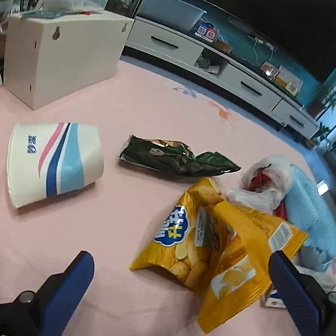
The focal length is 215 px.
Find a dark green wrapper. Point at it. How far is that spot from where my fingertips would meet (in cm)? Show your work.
Where the fingertips would meet: pixel (179, 249), depth ≈ 13.1 cm
Dark green wrapper: pixel (174, 155), depth ≈ 22.3 cm
Forward = object depth - fingertip depth = 22.3 - 13.1 = 9.2 cm
Right of the fingertips ≈ -0.6 cm
Down from the fingertips ≈ -7.4 cm
Total distance = sqrt(forward^2 + right^2 + down^2) = sqrt(9.2^2 + (-0.6)^2 + (-7.4)^2) = 11.8 cm
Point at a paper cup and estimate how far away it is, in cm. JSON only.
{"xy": [56, 164], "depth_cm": 15.2}
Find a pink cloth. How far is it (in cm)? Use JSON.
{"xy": [136, 115], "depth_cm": 30.1}
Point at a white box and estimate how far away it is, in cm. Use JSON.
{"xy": [63, 52], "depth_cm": 19.2}
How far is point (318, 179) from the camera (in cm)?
181.1
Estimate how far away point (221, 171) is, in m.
0.249
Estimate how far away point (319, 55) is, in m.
1.478
